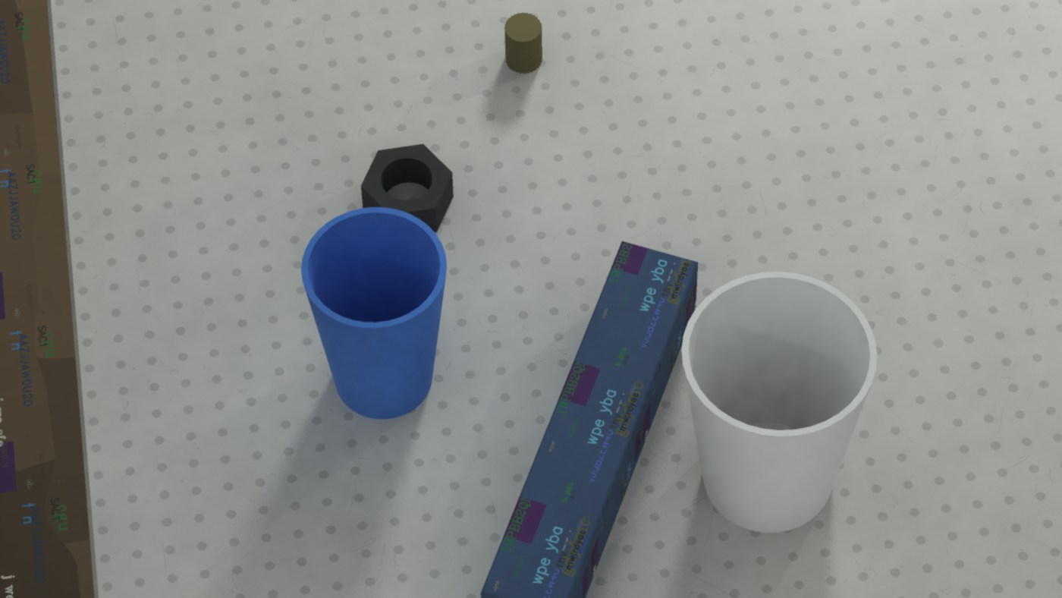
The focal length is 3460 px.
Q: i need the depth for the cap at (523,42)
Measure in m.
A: 1.70 m
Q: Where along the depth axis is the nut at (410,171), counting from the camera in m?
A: 1.68 m
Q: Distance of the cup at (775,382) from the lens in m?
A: 1.58 m
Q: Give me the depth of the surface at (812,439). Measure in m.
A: 1.49 m
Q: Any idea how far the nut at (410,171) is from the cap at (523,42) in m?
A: 0.09 m
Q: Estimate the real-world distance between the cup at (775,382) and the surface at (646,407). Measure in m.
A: 0.06 m
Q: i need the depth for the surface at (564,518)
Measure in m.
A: 1.53 m
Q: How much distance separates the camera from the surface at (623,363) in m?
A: 1.58 m
